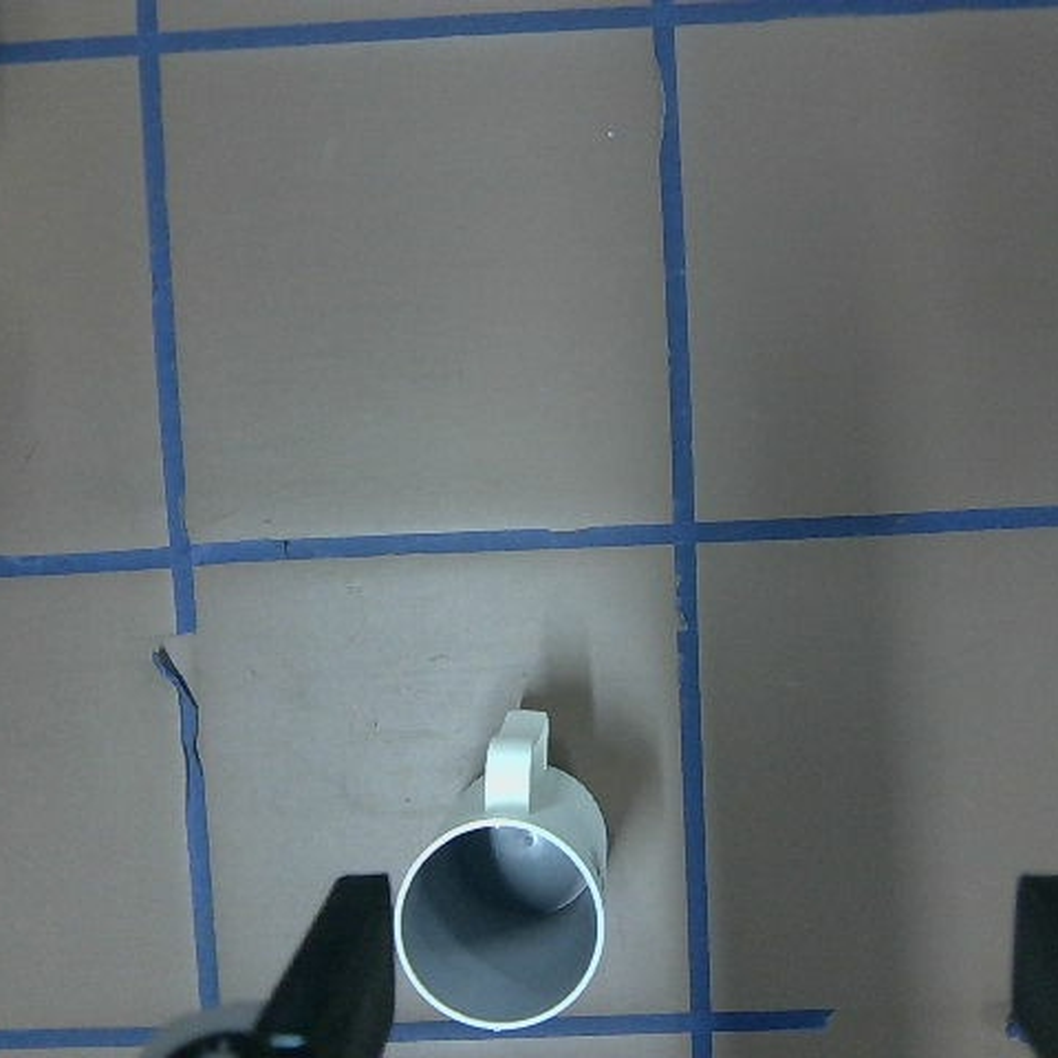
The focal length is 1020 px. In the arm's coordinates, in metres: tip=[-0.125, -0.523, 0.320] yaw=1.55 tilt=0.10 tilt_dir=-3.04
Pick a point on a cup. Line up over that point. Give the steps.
Cup: at (501, 904)
Where the gripper would land: (657, 643)
Error right in the image ≈ -0.077 m
Error up in the image ≈ -0.121 m
Image right, in the arm's axes = (cos(yaw), sin(yaw)) = (cos(1.55), sin(1.55)) = (0.021, 1.000)
Image up, in the arm's axes = (-sin(yaw), cos(yaw)) = (-1.000, 0.021)
Move = error right × image right + error up × image up = -0.077 × (0.021, 1.000) + (-0.121) × (-1.000, 0.021) = (0.119, -0.080) m
Goal = tip + move = (-0.125, -0.523) + (0.119, -0.080) = (-0.006, -0.603) m
Distance to move = √(0.119² + (-0.080)²) = 0.143 m
Lined up before the move (within 0.02 m)? 0.143 ≥ 0.02, so no
